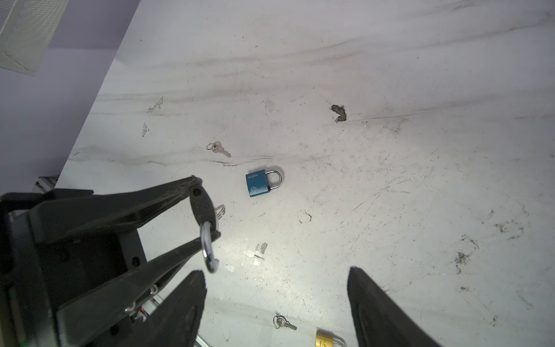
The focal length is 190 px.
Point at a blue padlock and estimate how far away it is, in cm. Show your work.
Location: (259, 187)
Opposite edges: (261, 170), (267, 192)
Apparent size = √((267 - 261)² + (192 - 170)²) = 23 px
Actual size ≈ 3.7 cm
Distance from the camera = focal length · actual size / apparent size = 190 · 3.7 / 23 = 30.6 cm
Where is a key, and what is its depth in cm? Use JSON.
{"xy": [280, 322], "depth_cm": 31.1}
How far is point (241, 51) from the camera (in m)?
0.375
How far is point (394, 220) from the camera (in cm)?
28.6
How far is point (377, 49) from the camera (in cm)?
31.3
